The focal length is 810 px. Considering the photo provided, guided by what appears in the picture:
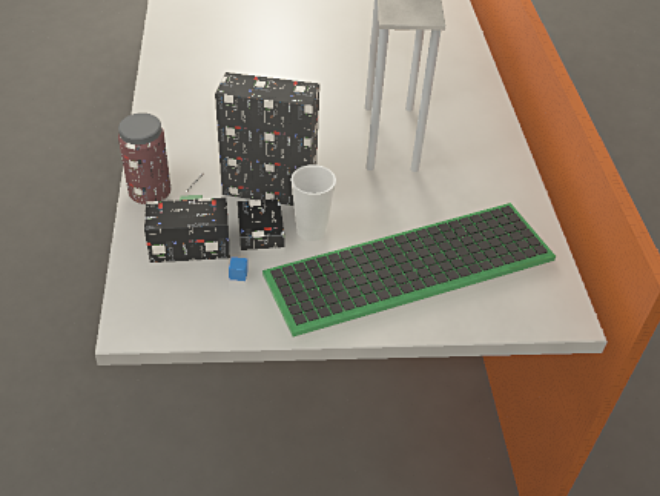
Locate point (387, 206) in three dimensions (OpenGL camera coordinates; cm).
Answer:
(9.5, 7.0, -137.1)

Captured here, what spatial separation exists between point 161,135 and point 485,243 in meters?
0.540

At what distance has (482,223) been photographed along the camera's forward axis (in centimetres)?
132.7

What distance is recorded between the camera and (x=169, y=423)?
5.859 feet

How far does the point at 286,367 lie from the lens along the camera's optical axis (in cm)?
190.8

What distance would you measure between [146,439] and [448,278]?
861 millimetres

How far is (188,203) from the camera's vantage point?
1.248 meters

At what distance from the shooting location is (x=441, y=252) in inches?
50.45

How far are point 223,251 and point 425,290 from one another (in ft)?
1.036

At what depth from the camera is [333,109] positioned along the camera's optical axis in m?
1.555

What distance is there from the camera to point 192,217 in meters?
1.227

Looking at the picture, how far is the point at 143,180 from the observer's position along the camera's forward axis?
130.4cm

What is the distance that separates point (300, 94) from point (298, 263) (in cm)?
25.8

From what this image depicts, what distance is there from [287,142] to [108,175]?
1246 mm

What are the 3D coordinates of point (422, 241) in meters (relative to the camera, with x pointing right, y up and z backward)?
(0.145, 0.010, -1.296)

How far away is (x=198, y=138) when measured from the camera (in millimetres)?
1479

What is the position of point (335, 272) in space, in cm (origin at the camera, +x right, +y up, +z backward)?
(0.7, -3.7, -124.2)
